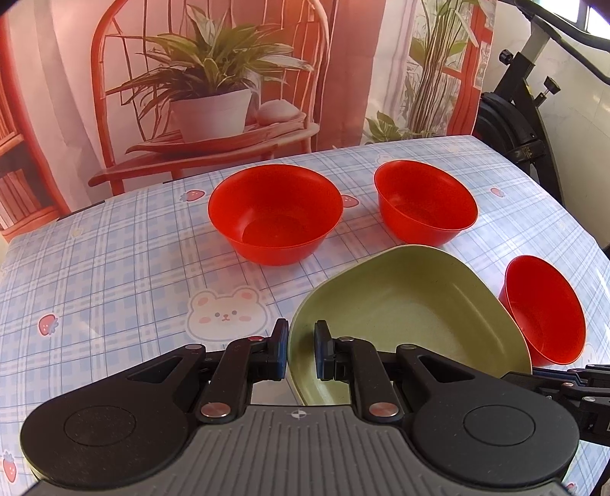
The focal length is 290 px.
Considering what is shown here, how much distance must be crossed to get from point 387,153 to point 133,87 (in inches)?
15.16

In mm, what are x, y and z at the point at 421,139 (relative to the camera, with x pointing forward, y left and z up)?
(424, -213, 201)

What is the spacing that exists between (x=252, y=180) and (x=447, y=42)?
554 mm

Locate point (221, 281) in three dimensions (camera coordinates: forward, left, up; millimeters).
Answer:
(218, 60, -19)

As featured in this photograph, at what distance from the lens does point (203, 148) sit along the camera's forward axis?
1.414 feet

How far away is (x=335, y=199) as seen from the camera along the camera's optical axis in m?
0.225

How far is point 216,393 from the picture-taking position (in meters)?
0.064

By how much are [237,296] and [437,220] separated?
8.53 inches

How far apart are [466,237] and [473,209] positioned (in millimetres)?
42

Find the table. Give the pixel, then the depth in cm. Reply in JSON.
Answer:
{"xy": [114, 267], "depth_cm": 22.1}

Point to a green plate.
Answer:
(411, 321)

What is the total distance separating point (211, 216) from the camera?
20.6 centimetres

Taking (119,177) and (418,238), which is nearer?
(418,238)

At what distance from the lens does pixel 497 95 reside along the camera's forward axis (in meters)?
0.563

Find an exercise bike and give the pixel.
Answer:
[526, 115]

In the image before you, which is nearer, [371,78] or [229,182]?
[229,182]

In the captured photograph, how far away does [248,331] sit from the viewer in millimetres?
190

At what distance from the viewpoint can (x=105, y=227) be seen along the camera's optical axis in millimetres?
256

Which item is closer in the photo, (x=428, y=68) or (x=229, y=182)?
(x=229, y=182)

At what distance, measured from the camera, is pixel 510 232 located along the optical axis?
0.891ft
